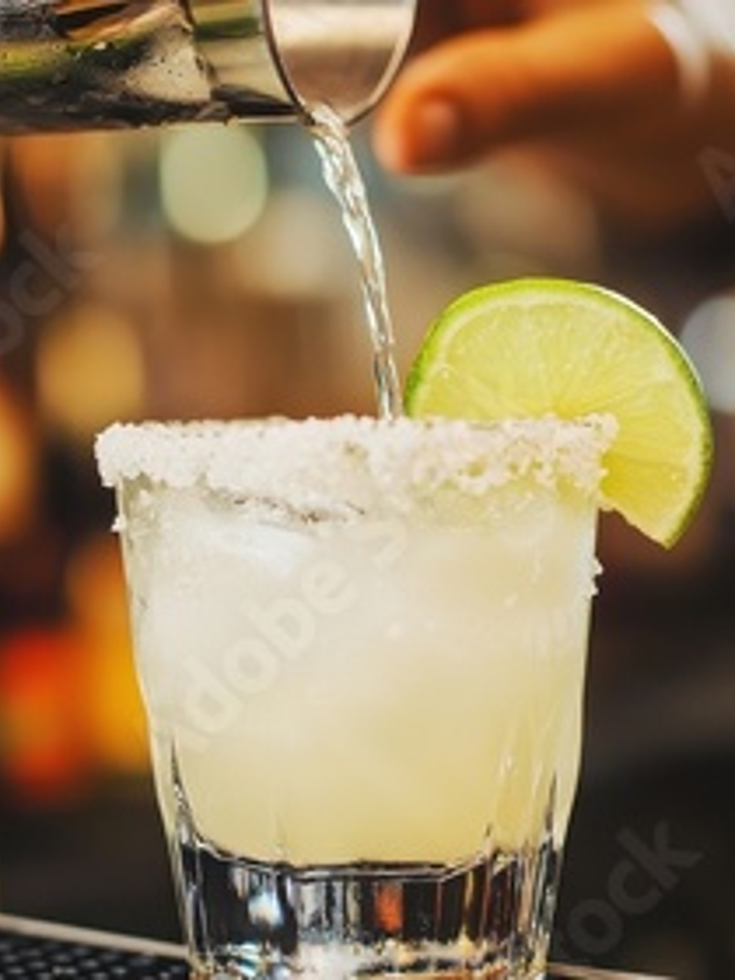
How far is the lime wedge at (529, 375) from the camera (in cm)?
59.5
